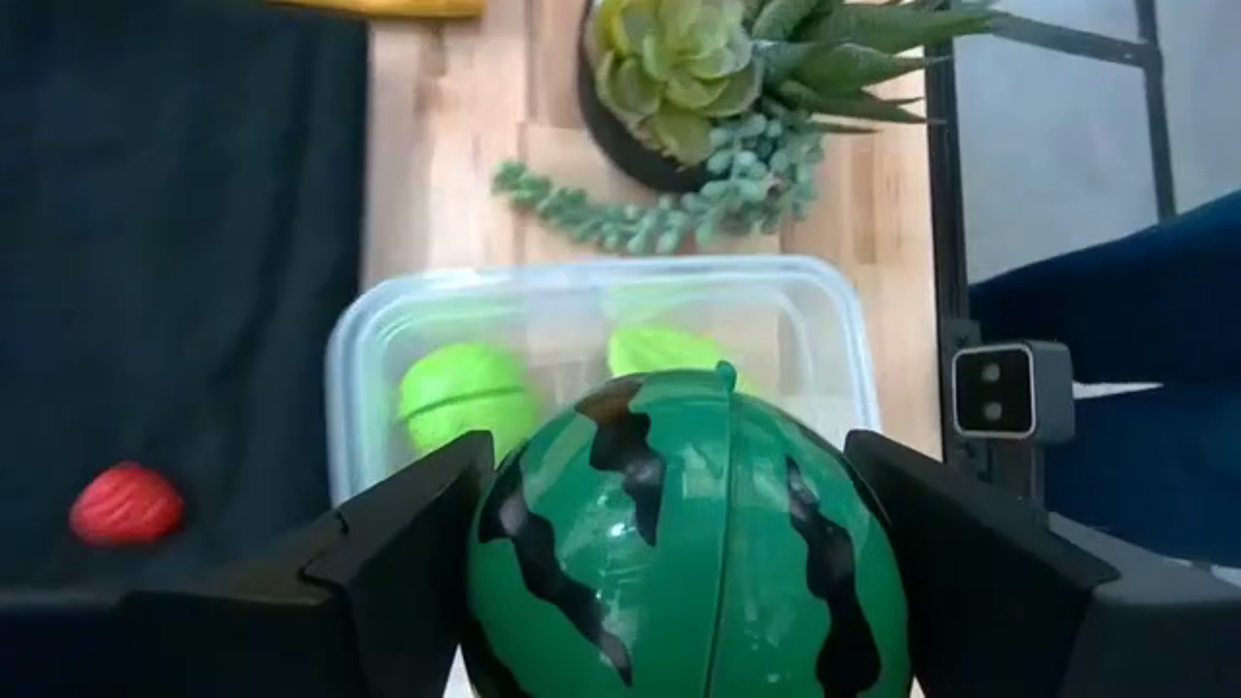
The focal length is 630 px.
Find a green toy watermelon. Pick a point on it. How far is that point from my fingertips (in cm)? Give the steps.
Where the fingertips would meet: at (683, 464), depth ≈ 11.0 cm
Green toy watermelon: at (687, 574), depth ≈ 6.9 cm
Forward = object depth - fingertip depth = 6.9 - 11.0 = -4.1 cm
Right of the fingertips ≈ -0.3 cm
Down from the fingertips ≈ 0.5 cm
Distance = sqrt(forward^2 + right^2 + down^2) = sqrt((-4.1)^2 + (-0.3)^2 + 0.5^2) = 4.1 cm
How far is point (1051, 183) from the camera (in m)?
1.522
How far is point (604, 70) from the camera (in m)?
0.229
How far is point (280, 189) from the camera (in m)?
0.242
